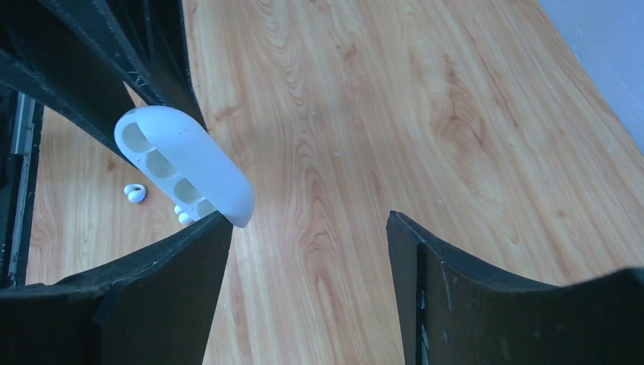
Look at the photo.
(1) from the fingertips to the white earbud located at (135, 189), what's the x, y, z offset in inches? axes are x right, y forward, z up.
Solution: (-8.9, 10.2, 0.3)
